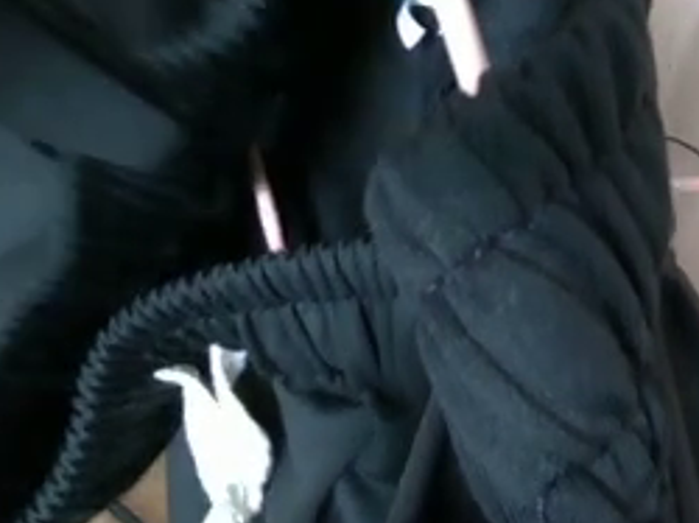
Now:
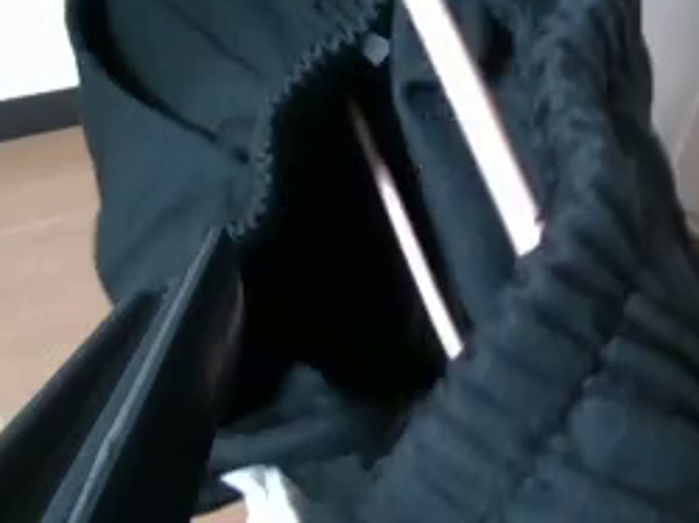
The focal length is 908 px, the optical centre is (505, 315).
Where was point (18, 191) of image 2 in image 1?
out of view
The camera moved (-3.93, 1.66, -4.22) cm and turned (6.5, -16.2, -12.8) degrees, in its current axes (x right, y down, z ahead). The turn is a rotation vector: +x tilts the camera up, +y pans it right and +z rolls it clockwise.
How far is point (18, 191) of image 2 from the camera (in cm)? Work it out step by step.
In image 1: out of view, so can't triangulate
Estimated depth ≈ 169.1 cm
